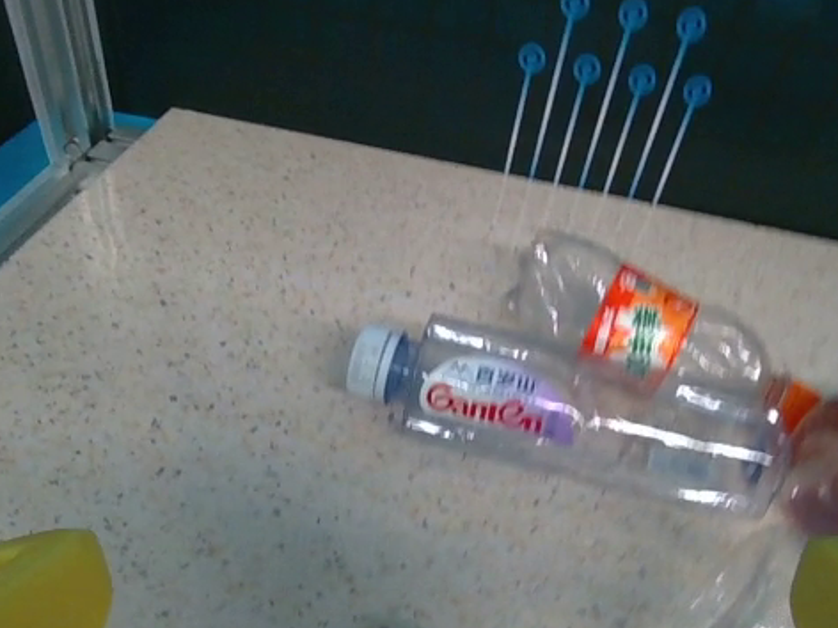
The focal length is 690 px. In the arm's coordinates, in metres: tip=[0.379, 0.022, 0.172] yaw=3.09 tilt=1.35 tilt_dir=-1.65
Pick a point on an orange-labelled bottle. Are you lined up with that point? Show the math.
Orange-labelled bottle: pixel (634, 327)
Spot straight below the gripper: below the picture
Gap right in the picture ≈ 0.102 m
Gap up in the picture ≈ 0.195 m
Picture right, in the arm's axes = (cos(yaw), sin(yaw)) = (cos(3.09), sin(3.09)) = (-0.999, 0.052)
Picture up, in the arm's axes = (-sin(yaw), cos(yaw)) = (-0.052, -0.999)
Move = gap right × picture right + gap up × picture up = 0.102 × (-0.999, 0.052) + 0.195 × (-0.052, -0.999) = (-0.112, -0.190) m
Goal = tip + move = (0.379, 0.022) + (-0.112, -0.190) = (0.267, -0.168) m
Distance to move = √((-0.112)² + (-0.190)²) = 0.221 m
Lined up (within 0.02 m)? 0.221 ≥ 0.02, so no
